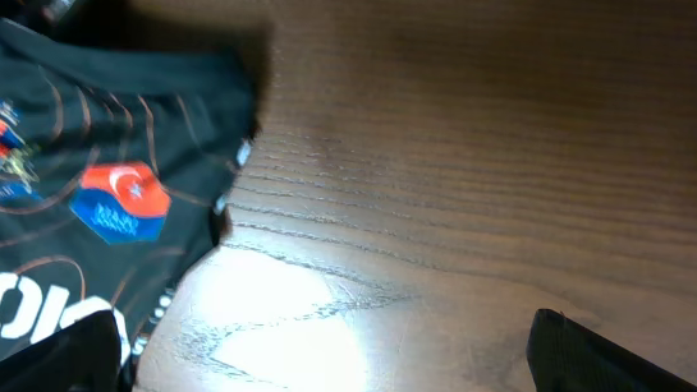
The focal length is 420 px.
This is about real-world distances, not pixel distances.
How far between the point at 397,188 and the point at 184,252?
0.102 m

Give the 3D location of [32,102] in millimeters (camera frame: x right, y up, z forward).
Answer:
(-133, 39, 164)

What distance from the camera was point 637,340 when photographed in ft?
0.631

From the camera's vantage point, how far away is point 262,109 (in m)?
0.183

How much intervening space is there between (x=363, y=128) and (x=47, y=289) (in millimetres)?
170

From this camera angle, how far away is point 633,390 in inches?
2.68

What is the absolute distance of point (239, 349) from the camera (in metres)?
0.201

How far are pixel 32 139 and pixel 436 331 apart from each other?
198mm

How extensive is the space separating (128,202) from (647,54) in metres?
0.228

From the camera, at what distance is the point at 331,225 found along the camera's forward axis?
190 mm

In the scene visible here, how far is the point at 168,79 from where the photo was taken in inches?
6.51

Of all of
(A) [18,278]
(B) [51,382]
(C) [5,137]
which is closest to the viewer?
(B) [51,382]

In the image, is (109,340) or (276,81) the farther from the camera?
(276,81)

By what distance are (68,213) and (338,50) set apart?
14.3cm

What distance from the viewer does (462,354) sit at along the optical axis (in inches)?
7.74

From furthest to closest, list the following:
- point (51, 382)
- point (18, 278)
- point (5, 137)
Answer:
point (18, 278) → point (5, 137) → point (51, 382)

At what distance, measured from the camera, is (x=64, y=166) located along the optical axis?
6.85 inches

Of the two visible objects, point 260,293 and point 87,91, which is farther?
point 260,293

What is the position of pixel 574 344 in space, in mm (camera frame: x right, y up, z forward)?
(43, -28, 82)

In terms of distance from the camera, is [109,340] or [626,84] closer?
[109,340]

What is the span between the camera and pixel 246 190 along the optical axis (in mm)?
189

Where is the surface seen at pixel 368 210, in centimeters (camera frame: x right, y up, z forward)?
(0.9, -0.6, 18.8)

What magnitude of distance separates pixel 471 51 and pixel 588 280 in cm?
11.3
